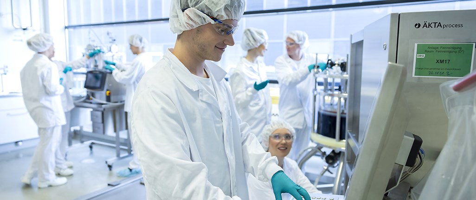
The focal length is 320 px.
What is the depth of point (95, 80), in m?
3.954
